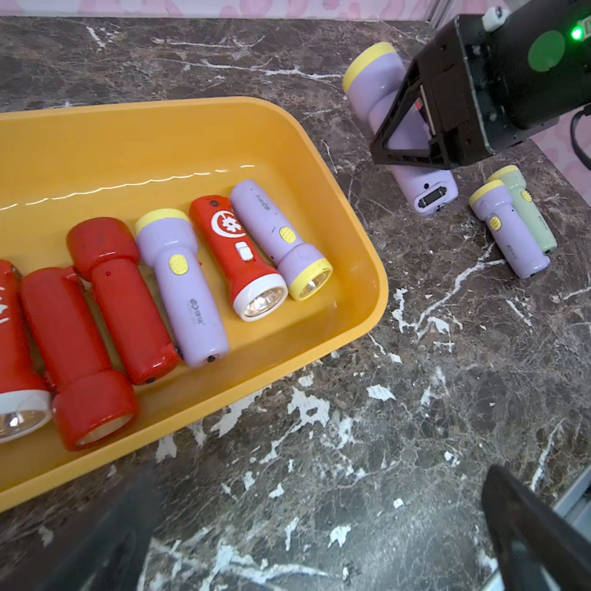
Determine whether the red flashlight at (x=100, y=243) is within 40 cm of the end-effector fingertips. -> yes
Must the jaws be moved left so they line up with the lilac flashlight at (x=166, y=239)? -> yes
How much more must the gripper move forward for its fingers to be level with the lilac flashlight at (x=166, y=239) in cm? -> 19.0 cm forward.
